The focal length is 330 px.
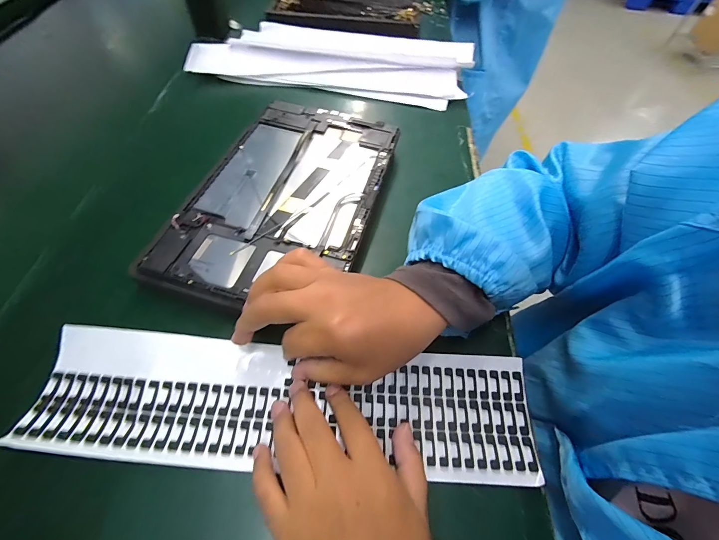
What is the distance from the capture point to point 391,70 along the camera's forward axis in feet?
1.44

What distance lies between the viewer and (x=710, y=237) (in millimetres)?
143

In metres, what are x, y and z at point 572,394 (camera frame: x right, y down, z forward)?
(0.133, 0.078, 0.204)

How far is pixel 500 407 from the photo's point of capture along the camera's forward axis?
0.22m

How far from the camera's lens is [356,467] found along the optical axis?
0.17 m

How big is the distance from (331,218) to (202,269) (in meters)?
0.11

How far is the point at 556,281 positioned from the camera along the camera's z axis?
25.6 cm

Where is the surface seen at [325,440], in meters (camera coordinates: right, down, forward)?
(-0.019, 0.093, 0.177)

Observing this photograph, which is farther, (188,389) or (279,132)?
(279,132)

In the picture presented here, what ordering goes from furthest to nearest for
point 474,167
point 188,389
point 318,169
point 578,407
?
point 474,167, point 318,169, point 188,389, point 578,407

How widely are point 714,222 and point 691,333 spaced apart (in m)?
0.06

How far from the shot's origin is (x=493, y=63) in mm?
759

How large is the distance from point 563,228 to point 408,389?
0.529ft

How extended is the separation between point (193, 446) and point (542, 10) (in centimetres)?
99.1

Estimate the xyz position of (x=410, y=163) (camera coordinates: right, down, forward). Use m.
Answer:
(0.057, -0.120, 0.366)

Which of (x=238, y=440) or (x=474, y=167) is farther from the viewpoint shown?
(x=474, y=167)

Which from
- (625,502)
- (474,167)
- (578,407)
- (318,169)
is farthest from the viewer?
(474,167)

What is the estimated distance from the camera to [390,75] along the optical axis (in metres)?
0.44

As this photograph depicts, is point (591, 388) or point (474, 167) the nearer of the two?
point (591, 388)

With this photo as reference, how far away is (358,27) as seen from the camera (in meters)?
0.50

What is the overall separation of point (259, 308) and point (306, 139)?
0.21 m

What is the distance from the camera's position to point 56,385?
0.698 feet

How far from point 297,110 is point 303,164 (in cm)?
8.4
